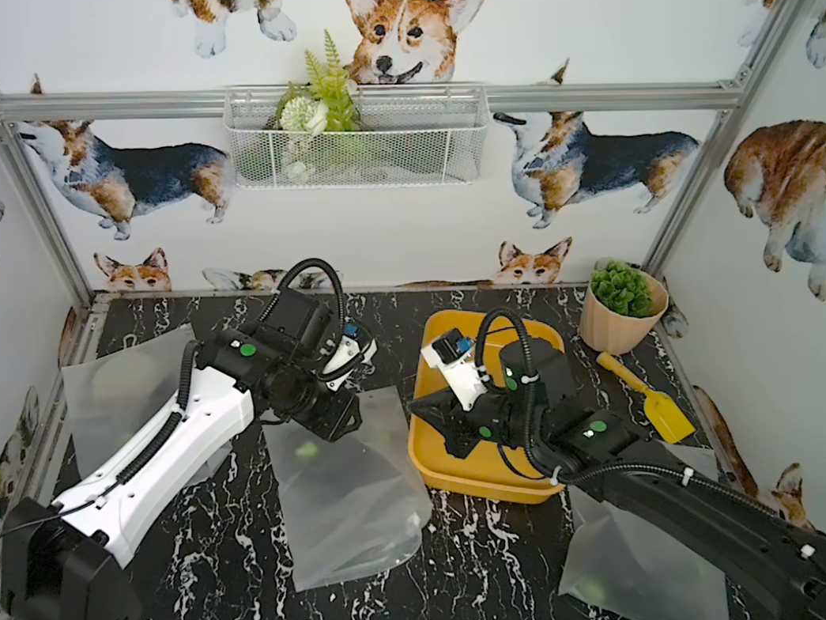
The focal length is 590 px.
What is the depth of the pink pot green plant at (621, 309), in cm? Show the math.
Edge pixels: (584, 298), (658, 320)
Actual span ≈ 13.1 cm
Span in the image = √((658 - 584)² + (320 - 298)²) = 77 px
Distance from the camera = focal length × actual span / span in the image = 590 × 13.1 / 77 = 100.4 cm
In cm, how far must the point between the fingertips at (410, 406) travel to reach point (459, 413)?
10.6
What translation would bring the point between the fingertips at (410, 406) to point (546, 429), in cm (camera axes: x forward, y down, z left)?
-18.3, 0.4, -12.1
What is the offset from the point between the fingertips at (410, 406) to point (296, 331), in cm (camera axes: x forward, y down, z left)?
-17.4, -9.8, 14.1
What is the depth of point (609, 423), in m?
0.601
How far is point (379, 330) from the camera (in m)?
1.187
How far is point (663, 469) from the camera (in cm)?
52.5
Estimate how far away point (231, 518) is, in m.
0.927
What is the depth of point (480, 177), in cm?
95.5
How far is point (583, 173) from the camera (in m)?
1.087
